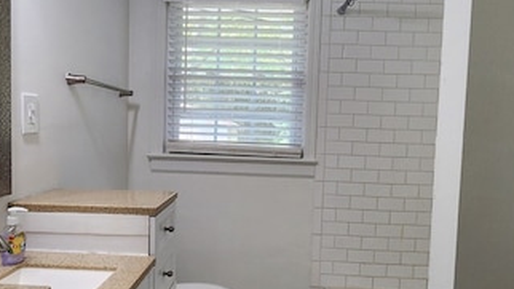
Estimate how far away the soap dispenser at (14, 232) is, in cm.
127.0
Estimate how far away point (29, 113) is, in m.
1.521
